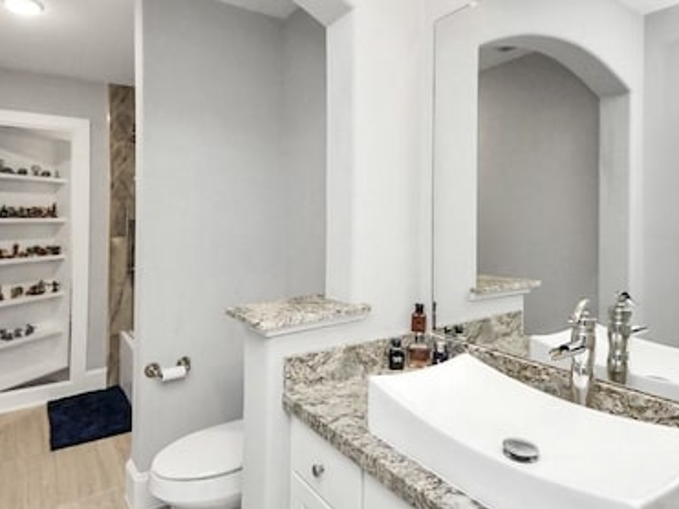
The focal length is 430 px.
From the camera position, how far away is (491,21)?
1.33 m

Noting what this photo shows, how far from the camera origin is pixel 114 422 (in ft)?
9.44

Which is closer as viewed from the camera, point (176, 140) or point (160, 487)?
point (160, 487)

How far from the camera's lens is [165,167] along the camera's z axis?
6.34 ft

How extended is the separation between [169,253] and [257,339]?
90 centimetres

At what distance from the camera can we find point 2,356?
3247mm

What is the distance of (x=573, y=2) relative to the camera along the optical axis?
1.20 meters

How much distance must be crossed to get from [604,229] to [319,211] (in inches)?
47.2

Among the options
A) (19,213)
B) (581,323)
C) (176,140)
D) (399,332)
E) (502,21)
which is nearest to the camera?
(581,323)

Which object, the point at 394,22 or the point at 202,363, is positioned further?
the point at 202,363

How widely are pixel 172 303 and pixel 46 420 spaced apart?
1736 millimetres

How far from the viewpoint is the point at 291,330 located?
4.27 ft

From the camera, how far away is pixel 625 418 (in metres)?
1.02

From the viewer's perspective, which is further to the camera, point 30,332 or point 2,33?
point 30,332

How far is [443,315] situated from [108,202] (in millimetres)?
2859

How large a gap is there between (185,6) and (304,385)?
1.80m

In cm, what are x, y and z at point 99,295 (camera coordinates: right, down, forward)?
(-193, 31, 336)

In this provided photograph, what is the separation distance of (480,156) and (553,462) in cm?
88

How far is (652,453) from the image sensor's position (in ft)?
2.97

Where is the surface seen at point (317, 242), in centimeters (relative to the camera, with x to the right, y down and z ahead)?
(-12, -7, 212)

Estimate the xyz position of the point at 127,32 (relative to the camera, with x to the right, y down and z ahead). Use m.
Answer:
(-1.24, -1.30, 2.32)

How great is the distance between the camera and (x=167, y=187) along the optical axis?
1.95 m

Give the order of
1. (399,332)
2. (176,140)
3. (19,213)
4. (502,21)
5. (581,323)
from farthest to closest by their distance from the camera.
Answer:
(19,213) > (176,140) > (399,332) > (502,21) > (581,323)
